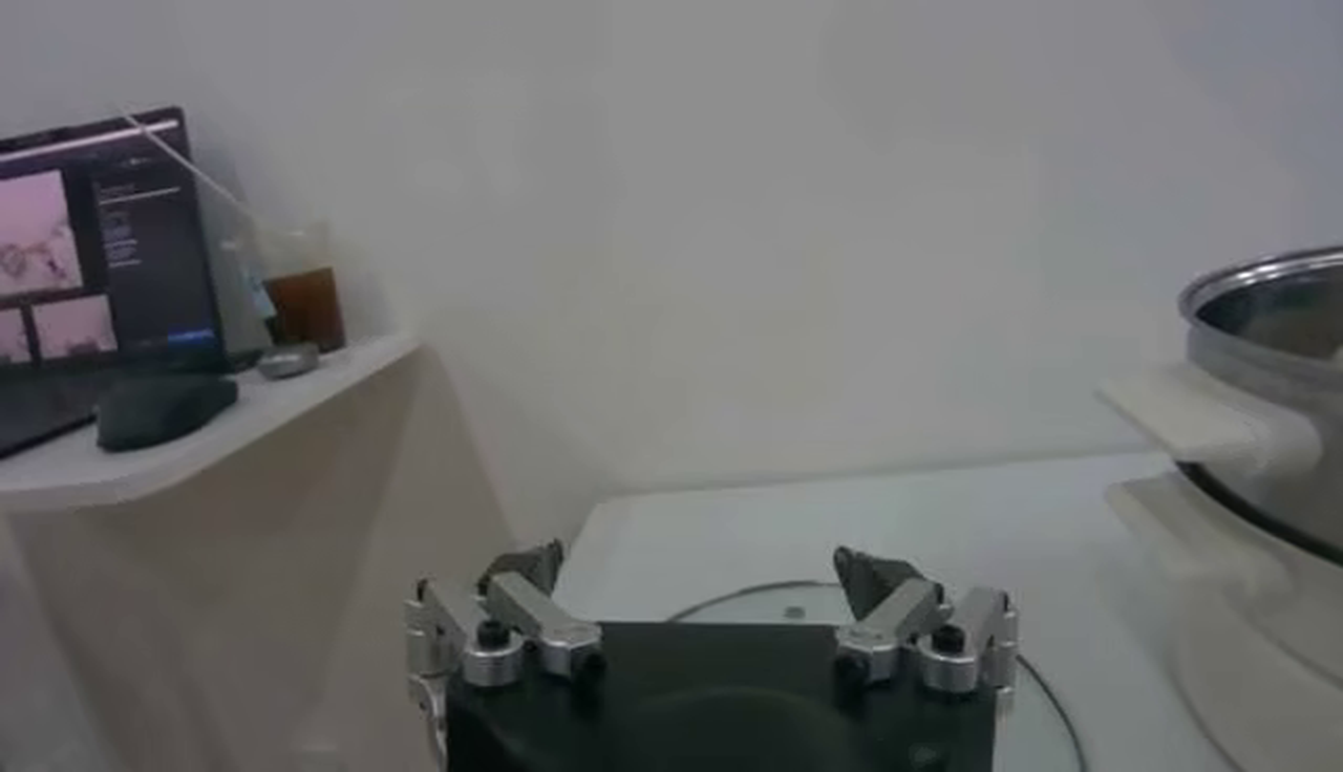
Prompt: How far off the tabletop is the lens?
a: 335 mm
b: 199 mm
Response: a

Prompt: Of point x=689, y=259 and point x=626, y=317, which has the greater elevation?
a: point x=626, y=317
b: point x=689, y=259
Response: b

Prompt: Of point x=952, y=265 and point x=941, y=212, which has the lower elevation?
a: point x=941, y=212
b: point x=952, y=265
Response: b

